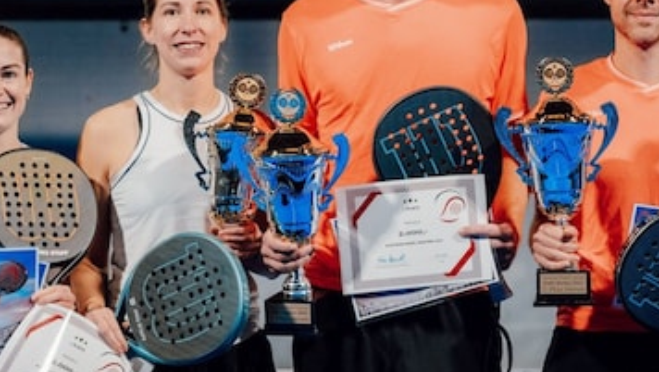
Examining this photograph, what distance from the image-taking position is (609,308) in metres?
3.23

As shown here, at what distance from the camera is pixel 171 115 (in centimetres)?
346

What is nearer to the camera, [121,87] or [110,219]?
[110,219]

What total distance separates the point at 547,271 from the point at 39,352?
118 centimetres

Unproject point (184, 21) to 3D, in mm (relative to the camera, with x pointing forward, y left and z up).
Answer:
(3449, 377, 427)

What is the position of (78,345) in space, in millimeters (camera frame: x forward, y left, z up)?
(3124, 585, -371)

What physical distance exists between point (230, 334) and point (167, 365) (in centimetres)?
21

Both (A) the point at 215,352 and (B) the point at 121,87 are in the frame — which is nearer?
(A) the point at 215,352

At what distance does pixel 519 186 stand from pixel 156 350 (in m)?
0.93

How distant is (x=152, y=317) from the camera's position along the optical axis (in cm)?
305

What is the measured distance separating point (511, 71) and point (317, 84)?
464 mm

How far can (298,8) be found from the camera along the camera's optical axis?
10.7ft

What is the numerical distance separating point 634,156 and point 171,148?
3.81ft

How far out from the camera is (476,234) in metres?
2.99

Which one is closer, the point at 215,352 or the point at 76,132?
the point at 215,352

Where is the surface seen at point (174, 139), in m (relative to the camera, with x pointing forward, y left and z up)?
(3.42, 0.40, 0.12)

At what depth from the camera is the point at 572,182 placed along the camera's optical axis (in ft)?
9.86

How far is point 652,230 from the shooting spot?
3025 mm

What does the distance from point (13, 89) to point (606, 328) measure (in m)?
1.62

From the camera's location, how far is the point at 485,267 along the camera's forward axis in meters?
3.01

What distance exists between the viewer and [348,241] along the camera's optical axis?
10.0ft
